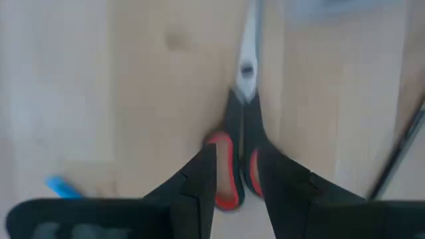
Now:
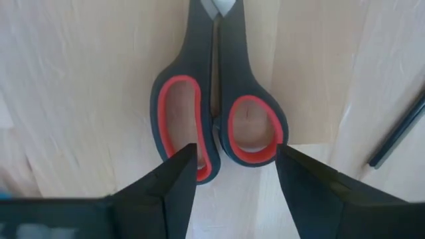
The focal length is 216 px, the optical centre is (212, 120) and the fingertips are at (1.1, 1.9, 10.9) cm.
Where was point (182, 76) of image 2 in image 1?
[221, 132]
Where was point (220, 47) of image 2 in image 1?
[245, 119]
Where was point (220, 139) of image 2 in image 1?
[245, 180]
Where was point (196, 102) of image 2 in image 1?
[229, 152]
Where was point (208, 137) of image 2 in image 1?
[237, 177]
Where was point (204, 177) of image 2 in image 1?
[234, 205]
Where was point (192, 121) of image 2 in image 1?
[226, 167]
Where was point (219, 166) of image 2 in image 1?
[245, 198]
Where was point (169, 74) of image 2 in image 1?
[212, 131]
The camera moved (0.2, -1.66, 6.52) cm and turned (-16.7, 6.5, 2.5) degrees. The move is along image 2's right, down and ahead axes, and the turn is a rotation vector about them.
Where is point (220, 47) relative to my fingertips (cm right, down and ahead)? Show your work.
Match in image 1: (245, 119)
Lens distortion: small
Corrected for the turn = (245, 119) rotated by (16.7, -6.5, -2.5) degrees = (220, 53)
Disparity in y = 53 - 47 = 6 px, too small to triangulate
Depth by eye ~ 9.9 cm
Right of the camera = (x - centre x) * depth / focal length = (220 - 212) * 9.9 / 216 = 0.4 cm
Down from the camera = (y - centre y) * depth / focal length = (47 - 120) * 9.9 / 216 = -3.3 cm
Offset = (right, down, depth) - fingertips = (0.4, -3.3, 9.9) - (1.1, 1.9, 10.9) = (-0.7, -5.2, -1.0) cm
Is that point where the fingertips would close? no
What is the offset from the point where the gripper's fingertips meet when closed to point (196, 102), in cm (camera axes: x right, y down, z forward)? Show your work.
Match in image 1: (229, 152)
Lens distortion: small, but the parallax is too slight for a reliable depth
Depth by eye ~ 10.6 cm
Right of the camera = (x - centre x) * depth / focal length = (196 - 212) * 10.6 / 216 = -0.8 cm
Down from the camera = (y - centre y) * depth / focal length = (102 - 120) * 10.6 / 216 = -0.9 cm
Offset = (right, down, depth) - fingertips = (-0.8, -0.9, 10.6) - (1.1, 1.9, 10.9) = (-1.9, -2.8, -0.3) cm
Is that point where the fingertips would close? no
